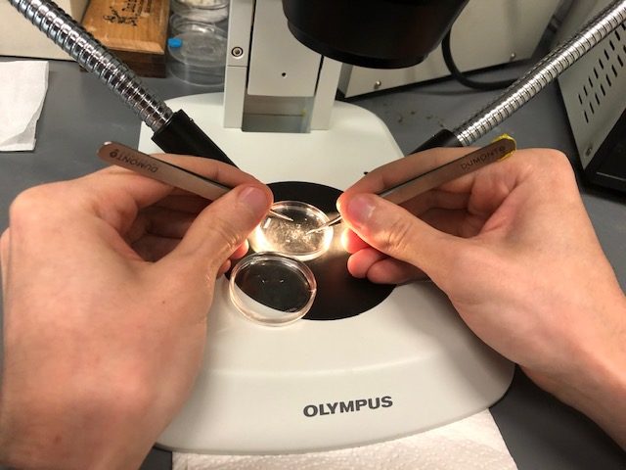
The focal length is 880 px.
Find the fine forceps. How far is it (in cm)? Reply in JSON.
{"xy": [442, 173], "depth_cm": 39.7}
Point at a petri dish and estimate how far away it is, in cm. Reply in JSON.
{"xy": [272, 288], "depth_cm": 39.1}
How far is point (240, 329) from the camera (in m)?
0.373
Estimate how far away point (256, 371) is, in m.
0.362
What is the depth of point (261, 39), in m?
0.419
